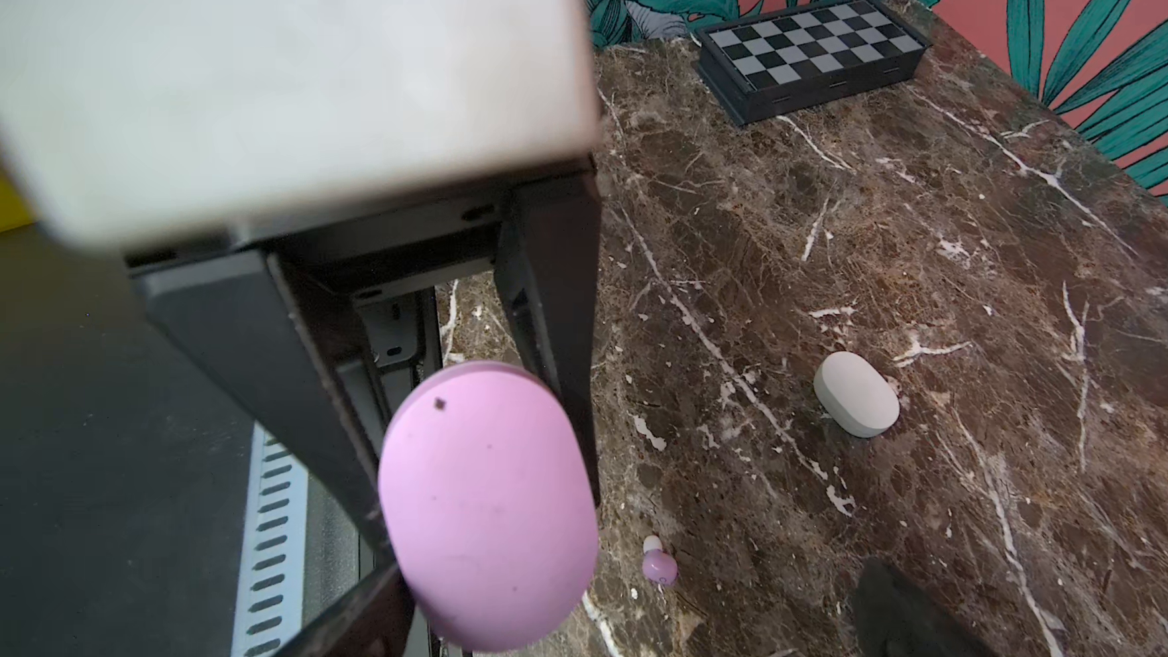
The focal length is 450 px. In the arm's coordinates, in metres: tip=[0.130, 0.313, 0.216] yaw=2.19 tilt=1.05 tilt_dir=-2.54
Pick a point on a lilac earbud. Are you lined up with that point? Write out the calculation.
Lilac earbud: pixel (660, 564)
Where the gripper would land if it went straight down: (617, 625)
Error right in the picture ≈ 0.026 m
Error up in the picture ≈ 0.029 m
Picture right, in the arm's axes = (cos(yaw), sin(yaw)) = (cos(2.19), sin(2.19)) = (-0.580, 0.814)
Picture up, in the arm's axes = (-sin(yaw), cos(yaw)) = (-0.814, -0.580)
Move = error right × picture right + error up × picture up = 0.026 × (-0.580, 0.814) + 0.029 × (-0.814, -0.580) = (-0.039, 0.004) m
New position = tip + move = (0.130, 0.313) + (-0.039, 0.004) = (0.091, 0.317) m
Distance to move = √((-0.039)² + 0.004²) = 0.039 m
Lined up (within 0.02 m)? 0.039 ≥ 0.02, so no
